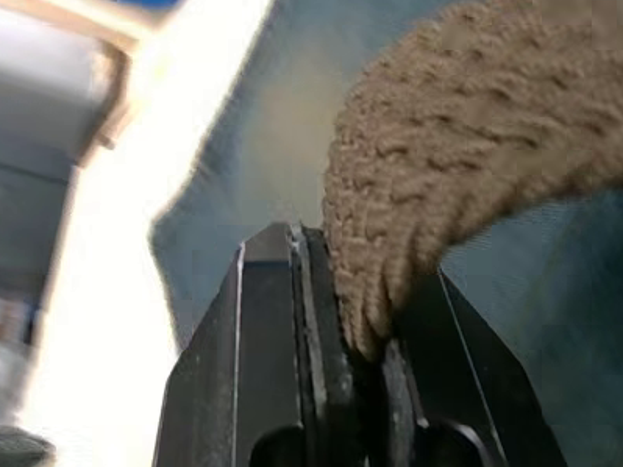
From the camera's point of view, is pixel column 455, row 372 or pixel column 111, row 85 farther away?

pixel column 111, row 85

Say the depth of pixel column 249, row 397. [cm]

approx. 5.8 centimetres

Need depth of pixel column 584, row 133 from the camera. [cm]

approx. 6.0 centimetres

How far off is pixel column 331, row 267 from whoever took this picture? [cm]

approx. 7.3 centimetres

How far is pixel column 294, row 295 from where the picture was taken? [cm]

approx. 6.7 centimetres

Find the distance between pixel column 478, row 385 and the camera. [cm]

approx. 6.3 centimetres

